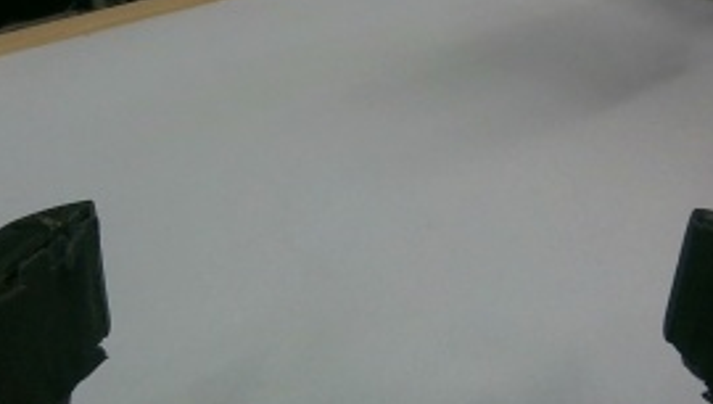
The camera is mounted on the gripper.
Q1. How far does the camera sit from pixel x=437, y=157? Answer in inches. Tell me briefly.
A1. From where the picture was taken, pixel x=437, y=157 is about 10.5 inches away.

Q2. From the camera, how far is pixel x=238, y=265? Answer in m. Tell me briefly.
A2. Measured from the camera, pixel x=238, y=265 is 0.216 meters away.

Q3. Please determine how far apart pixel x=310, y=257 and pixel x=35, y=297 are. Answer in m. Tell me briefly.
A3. The distance separating pixel x=310, y=257 and pixel x=35, y=297 is roughly 0.153 meters.

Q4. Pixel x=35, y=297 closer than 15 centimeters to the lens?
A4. yep

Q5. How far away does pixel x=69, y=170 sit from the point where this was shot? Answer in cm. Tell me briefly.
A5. The camera is separated from pixel x=69, y=170 by 26.5 centimeters.

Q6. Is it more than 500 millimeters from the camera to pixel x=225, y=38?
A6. nope

